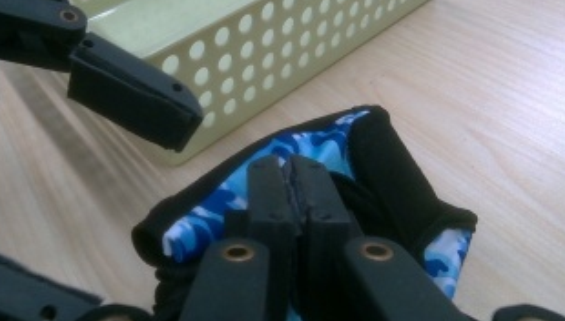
* **camera proximity point [268, 234] vs point [19, 230]:** point [268, 234]
* **point [394, 11] camera range (inches):** 11.8
* **point [319, 307] vs point [290, 70] nearer camera:** point [319, 307]
* **point [518, 150] depth (from camera) (inches):** 9.3
